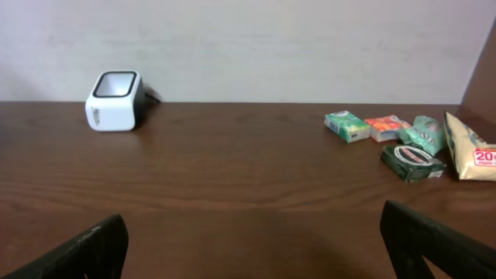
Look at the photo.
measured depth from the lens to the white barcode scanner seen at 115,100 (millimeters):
469
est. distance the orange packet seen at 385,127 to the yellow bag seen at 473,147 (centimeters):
13
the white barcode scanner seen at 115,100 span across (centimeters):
11
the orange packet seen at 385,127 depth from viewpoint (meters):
0.47
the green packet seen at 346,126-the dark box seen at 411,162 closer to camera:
dark box
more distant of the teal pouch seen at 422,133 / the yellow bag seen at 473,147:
teal pouch
